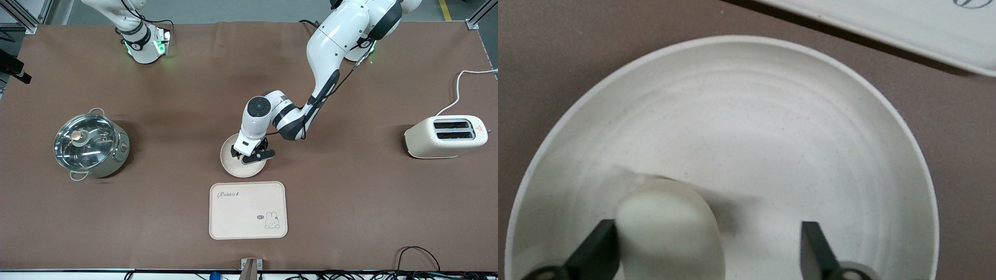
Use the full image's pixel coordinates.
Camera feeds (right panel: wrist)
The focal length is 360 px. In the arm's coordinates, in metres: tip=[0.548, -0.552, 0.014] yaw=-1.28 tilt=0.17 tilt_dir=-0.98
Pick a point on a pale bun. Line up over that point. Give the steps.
Pale bun: pixel (669, 256)
Spot straight below the gripper: (709, 246)
Error right in the picture ≈ -0.018 m
Error up in the picture ≈ 0.006 m (measured in the arm's xy plane; from this camera angle, the point appears below the landing spot)
Picture right, in the arm's axes = (cos(yaw), sin(yaw)) = (cos(-1.28), sin(-1.28)) = (0.287, -0.958)
Picture up, in the arm's axes = (-sin(yaw), cos(yaw)) = (0.958, 0.287)
Move = error right · picture right + error up · picture up = -0.018 · (0.287, -0.958) + 0.006 · (0.958, 0.287) = (0.001, 0.019) m
New position = tip + move = (0.548, -0.552) + (0.001, 0.019) = (0.549, -0.533) m
Distance to move = √(0.001² + 0.019²) = 0.019 m
Lined up to begin with (within 0.02 m)? 0.019 < 0.02, so yes
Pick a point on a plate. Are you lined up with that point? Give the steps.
Plate: pixel (803, 126)
Spot straight below the gripper: (709, 246)
Error right in the picture ≈ 0.049 m
Error up in the picture ≈ 0.054 m
Picture right, in the arm's axes = (cos(yaw), sin(yaw)) = (cos(-1.28), sin(-1.28)) = (0.287, -0.958)
Picture up, in the arm's axes = (-sin(yaw), cos(yaw)) = (0.958, 0.287)
Move = error right · picture right + error up · picture up = 0.049 · (0.287, -0.958) + 0.054 · (0.958, 0.287) = (0.066, -0.031) m
New position = tip + move = (0.548, -0.552) + (0.066, -0.031) = (0.614, -0.583) m
Distance to move = √(0.066² + (-0.031)²) = 0.073 m
Lined up (within 0.02 m)? 0.073 ≥ 0.02, so no
